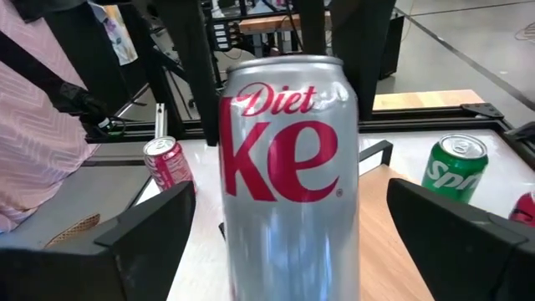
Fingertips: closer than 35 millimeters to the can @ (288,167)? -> yes
